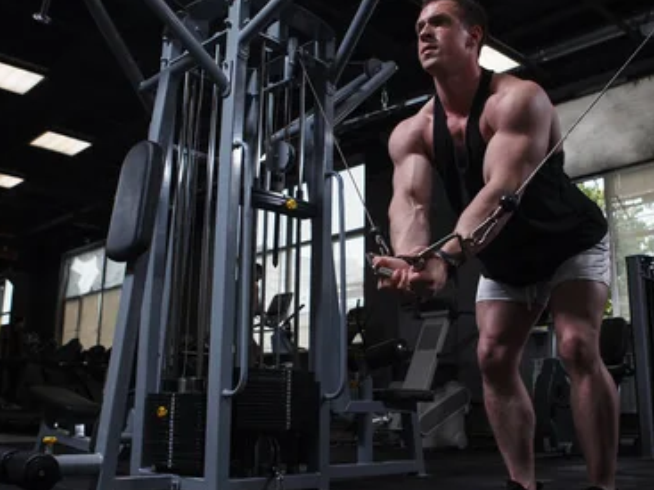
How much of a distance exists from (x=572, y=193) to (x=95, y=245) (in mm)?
12610

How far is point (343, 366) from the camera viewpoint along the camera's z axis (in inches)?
114

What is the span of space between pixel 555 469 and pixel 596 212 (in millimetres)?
2667

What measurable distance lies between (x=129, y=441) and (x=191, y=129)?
1304 mm

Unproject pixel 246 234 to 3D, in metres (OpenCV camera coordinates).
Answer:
(-0.30, -0.04, 2.78)

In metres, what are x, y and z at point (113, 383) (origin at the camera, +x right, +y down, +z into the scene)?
(-0.70, 0.46, 2.45)

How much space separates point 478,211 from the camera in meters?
1.38

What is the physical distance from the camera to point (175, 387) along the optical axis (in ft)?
9.30

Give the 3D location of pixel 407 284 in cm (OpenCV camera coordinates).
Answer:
(14, 7, 124)

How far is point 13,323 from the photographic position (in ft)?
32.0

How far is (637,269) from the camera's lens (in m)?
5.06

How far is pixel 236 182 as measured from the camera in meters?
2.62

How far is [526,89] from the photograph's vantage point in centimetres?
153

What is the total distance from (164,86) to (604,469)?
2.12 m

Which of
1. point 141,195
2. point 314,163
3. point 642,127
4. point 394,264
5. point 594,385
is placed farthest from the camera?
point 642,127

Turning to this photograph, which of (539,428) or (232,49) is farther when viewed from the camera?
(539,428)

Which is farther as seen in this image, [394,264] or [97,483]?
[97,483]

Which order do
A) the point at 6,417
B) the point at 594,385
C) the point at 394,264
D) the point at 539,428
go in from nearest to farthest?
the point at 394,264 → the point at 594,385 → the point at 539,428 → the point at 6,417

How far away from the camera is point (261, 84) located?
299cm

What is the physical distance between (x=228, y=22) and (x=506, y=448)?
1917 millimetres

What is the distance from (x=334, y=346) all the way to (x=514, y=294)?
4.23 feet

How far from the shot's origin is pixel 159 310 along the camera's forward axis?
2754 mm

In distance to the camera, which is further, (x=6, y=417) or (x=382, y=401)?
(x=6, y=417)
